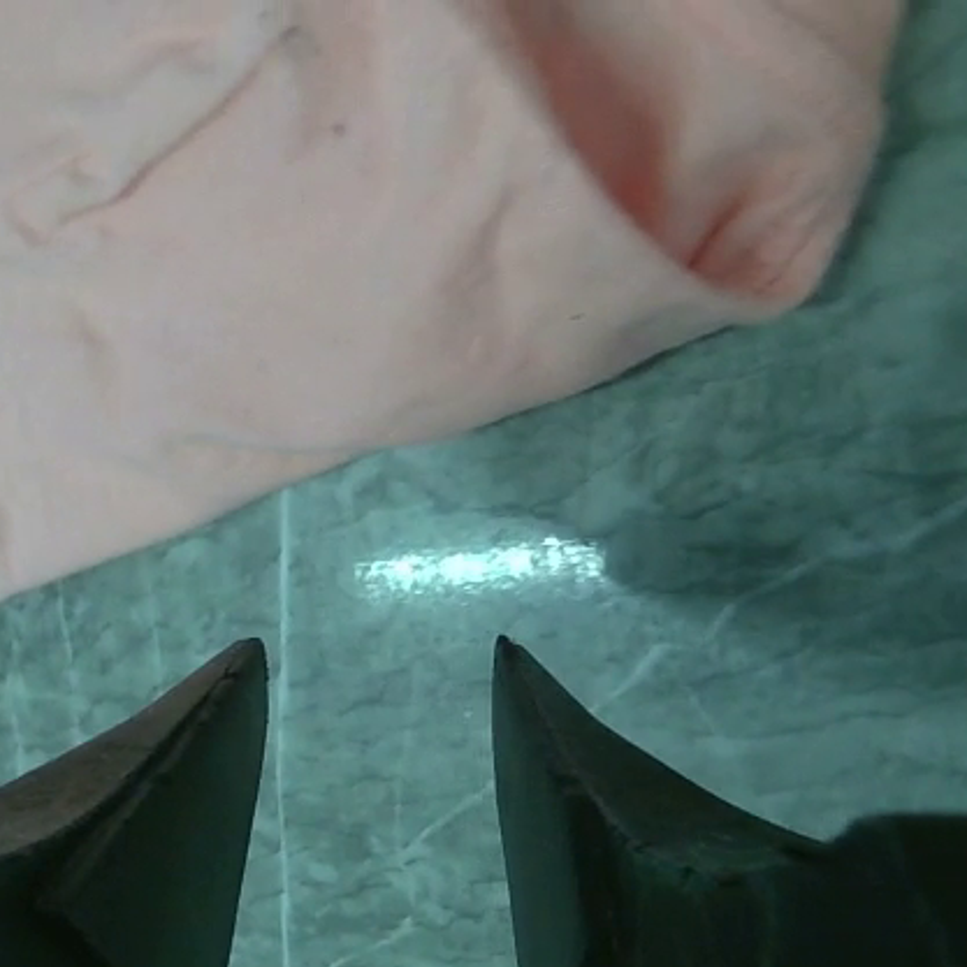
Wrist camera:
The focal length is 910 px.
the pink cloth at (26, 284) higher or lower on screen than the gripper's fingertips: higher
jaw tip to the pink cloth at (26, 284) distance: 129 millimetres
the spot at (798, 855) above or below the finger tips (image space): below
